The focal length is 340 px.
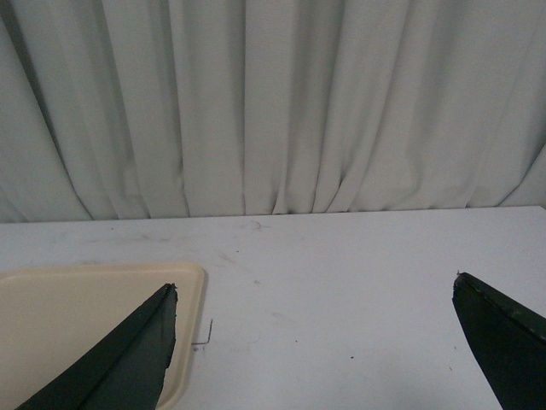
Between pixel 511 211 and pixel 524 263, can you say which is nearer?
pixel 524 263

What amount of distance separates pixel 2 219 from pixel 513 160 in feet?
3.04

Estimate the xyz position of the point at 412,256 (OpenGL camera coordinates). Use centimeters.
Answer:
(22.2, -7.6, -53.9)

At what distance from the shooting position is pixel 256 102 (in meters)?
0.48

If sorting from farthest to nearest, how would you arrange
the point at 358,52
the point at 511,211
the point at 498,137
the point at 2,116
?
the point at 511,211
the point at 498,137
the point at 2,116
the point at 358,52

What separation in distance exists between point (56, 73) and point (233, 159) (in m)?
0.27

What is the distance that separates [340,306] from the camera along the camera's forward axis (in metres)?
0.45

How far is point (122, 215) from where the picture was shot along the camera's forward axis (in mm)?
624

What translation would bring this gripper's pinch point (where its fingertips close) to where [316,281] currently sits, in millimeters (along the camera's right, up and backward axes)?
(55, -82, -391)

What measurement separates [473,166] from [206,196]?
471mm

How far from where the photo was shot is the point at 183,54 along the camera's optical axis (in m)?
0.44

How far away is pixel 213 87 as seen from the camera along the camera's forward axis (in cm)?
48.3

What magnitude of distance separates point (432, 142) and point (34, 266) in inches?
26.14

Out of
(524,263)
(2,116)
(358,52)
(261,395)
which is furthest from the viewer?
(524,263)

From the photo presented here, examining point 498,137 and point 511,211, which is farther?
point 511,211

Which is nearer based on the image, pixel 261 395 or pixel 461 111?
pixel 261 395

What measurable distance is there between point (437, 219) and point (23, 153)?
0.71m

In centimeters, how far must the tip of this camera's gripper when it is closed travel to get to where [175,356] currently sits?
33.2

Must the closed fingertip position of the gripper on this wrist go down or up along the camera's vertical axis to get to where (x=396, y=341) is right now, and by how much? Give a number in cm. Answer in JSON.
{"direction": "down", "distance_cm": 13.4}

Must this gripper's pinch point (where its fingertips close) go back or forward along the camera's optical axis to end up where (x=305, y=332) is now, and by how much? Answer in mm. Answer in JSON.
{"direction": "forward", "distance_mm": 312}

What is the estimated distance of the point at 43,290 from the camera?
0.47m

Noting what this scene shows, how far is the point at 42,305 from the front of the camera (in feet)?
1.47

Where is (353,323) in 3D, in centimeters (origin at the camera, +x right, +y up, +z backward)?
(10.0, -14.3, -42.4)

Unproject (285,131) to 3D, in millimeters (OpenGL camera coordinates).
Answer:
(18, 117, -512)

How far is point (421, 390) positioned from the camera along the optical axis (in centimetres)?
34.8

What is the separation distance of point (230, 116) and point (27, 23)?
0.28m

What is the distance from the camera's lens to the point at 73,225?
622 mm
